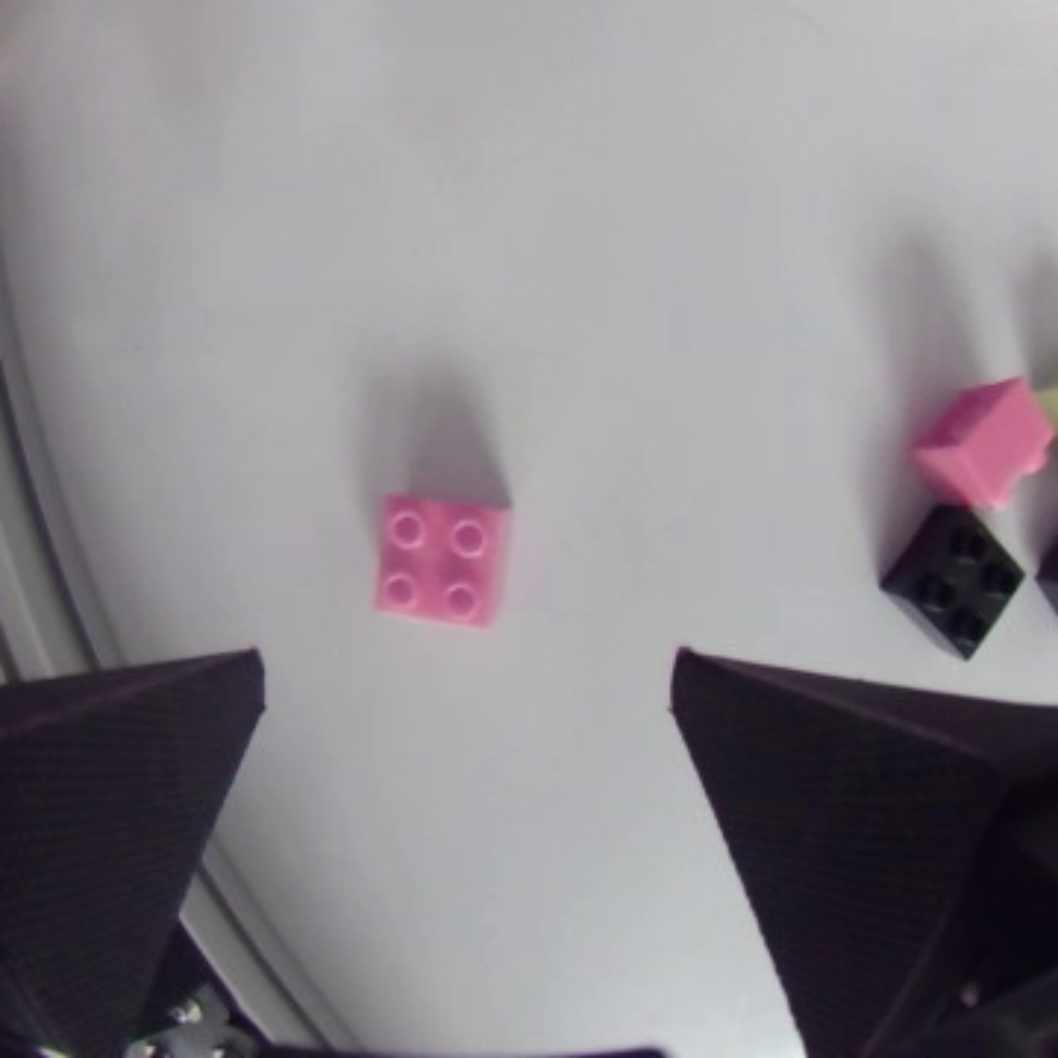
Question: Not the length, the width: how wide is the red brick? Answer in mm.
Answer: 32

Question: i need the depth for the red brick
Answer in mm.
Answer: 170

